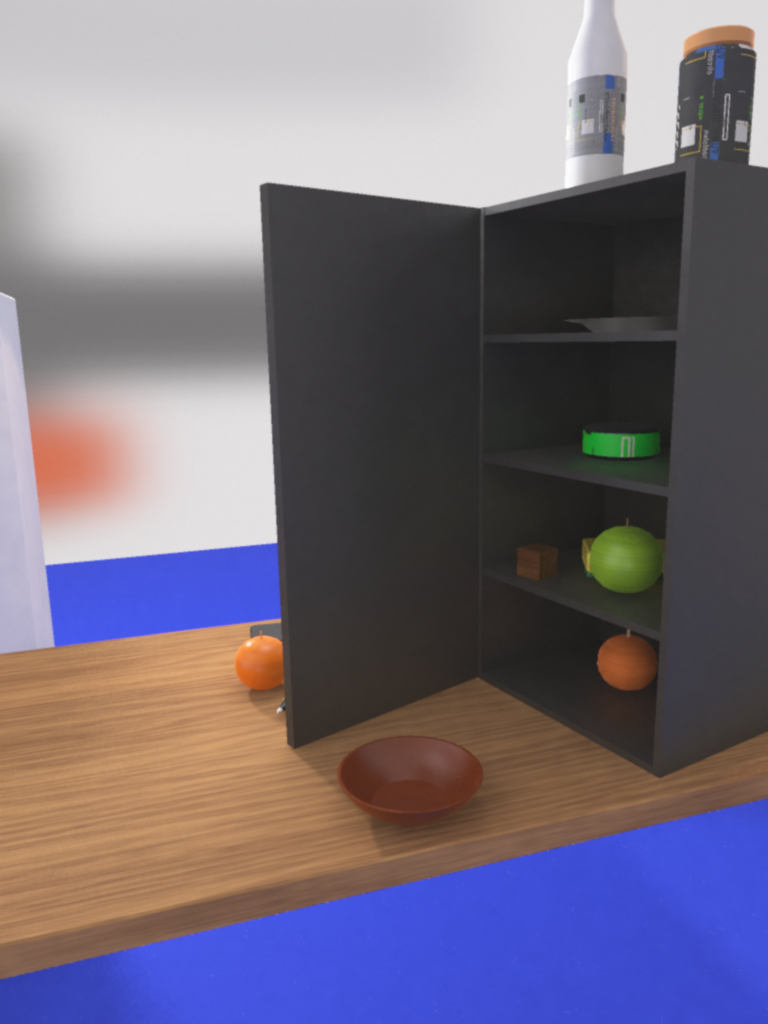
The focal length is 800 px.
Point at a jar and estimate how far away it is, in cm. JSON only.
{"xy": [716, 95], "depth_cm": 73.2}
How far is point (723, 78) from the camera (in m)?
0.727
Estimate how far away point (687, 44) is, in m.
0.747
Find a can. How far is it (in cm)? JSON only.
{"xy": [621, 441], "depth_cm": 88.8}
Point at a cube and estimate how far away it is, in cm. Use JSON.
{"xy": [537, 561], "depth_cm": 93.2}
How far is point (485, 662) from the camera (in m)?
1.024
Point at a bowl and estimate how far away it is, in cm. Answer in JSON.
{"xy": [410, 779], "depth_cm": 78.9}
